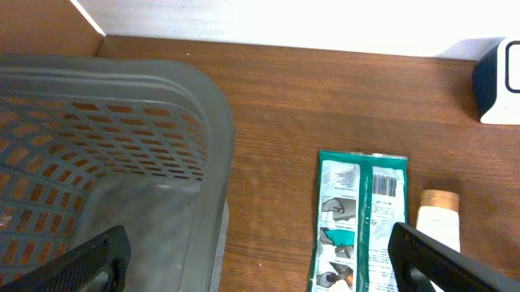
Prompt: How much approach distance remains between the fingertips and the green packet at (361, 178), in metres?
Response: 0.288 metres

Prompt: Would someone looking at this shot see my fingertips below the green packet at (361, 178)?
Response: Yes

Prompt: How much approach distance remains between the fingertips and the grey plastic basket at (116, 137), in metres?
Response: 0.218 metres

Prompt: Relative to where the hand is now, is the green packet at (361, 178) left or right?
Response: Right

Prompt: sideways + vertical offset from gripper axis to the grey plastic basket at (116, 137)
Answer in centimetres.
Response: Left 17.4 centimetres; down 5.7 centimetres

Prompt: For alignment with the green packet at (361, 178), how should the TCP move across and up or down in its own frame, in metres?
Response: Right 0.162 metres; down 0.161 metres

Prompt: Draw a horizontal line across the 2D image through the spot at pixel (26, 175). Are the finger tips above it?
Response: No

